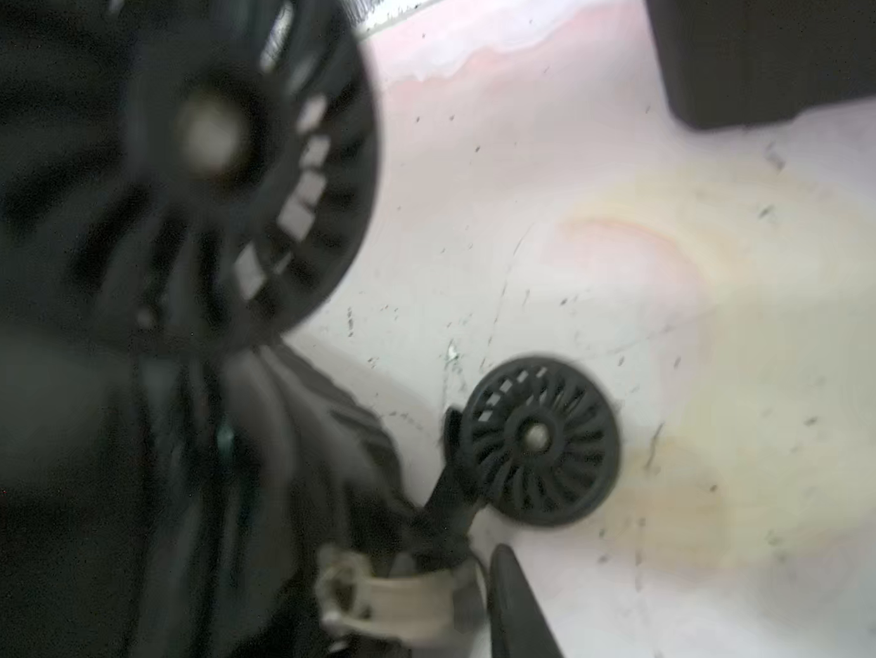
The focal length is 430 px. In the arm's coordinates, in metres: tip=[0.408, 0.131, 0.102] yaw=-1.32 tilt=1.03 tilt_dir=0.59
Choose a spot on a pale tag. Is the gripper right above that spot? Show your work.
Pale tag: pixel (398, 606)
Where the gripper would land: (555, 575)
Gap right in the image ~ 0.002 m
Gap up in the image ~ -0.005 m
Image right, in the arm's axes = (cos(yaw), sin(yaw)) = (cos(-1.32), sin(-1.32)) = (0.248, -0.969)
Image up, in the arm's axes = (-sin(yaw), cos(yaw)) = (0.969, 0.248)
Move = gap right * image right + gap up * image up = 0.002 * (0.248, -0.969) + (-0.005) * (0.969, 0.248) = (-0.004, -0.003) m
Goal = tip + move = (0.408, 0.131) + (-0.004, -0.003) = (0.404, 0.128) m
Distance to move = sqrt((-0.004)**2 + (-0.003)**2) = 0.005 m
Lined up (within 0.02 m)? 0.005 < 0.02, so yes
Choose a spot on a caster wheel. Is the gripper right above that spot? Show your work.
Caster wheel: pixel (542, 439)
Where the gripper would land: (555, 575)
Gap right in the image ~ 0.007 m (as if seen from straight overhead; perspective puts the point's pixel left of the landing spot)
Gap up in the image ~ 0.040 m
Image right, in the arm's axes = (cos(yaw), sin(yaw)) = (cos(-1.32), sin(-1.32)) = (0.248, -0.969)
Image up, in the arm's axes = (-sin(yaw), cos(yaw)) = (0.969, 0.248)
Move = gap right * image right + gap up * image up = 0.007 * (0.248, -0.969) + 0.040 * (0.969, 0.248) = (0.040, 0.003) m
Goal = tip + move = (0.408, 0.131) + (0.040, 0.003) = (0.448, 0.134) m
Distance to move = sqrt(0.040**2 + 0.003**2) = 0.040 m
Lined up (within 0.02 m)? 0.040 >= 0.02, so no
